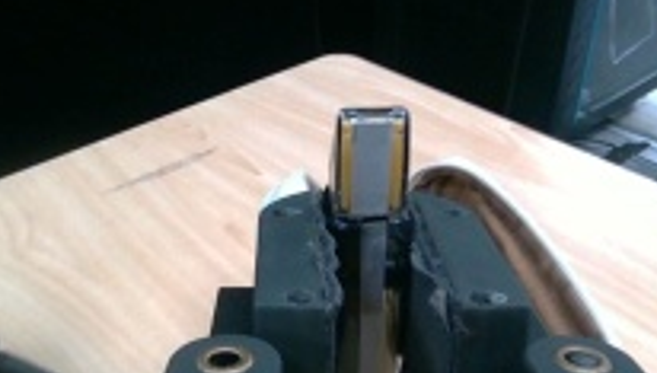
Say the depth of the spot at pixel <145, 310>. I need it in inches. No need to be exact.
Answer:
Looks like 15 in.
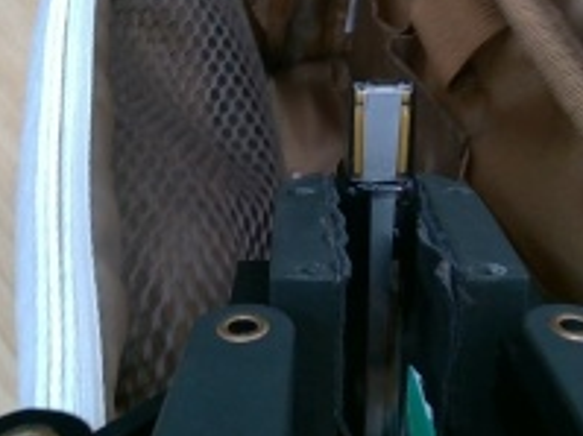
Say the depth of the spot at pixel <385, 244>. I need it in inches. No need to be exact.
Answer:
Looks like 4 in.
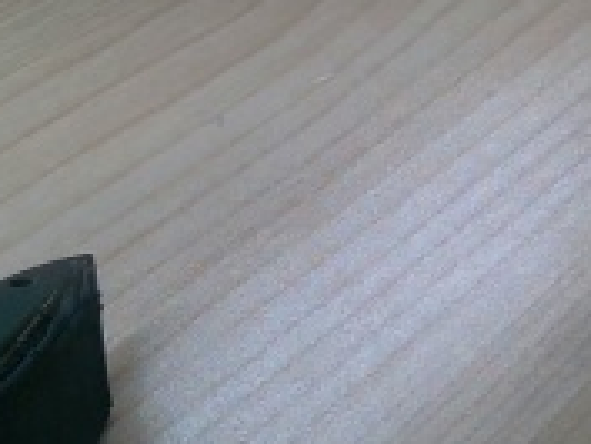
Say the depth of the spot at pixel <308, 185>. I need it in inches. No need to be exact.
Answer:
Looks like 5 in.
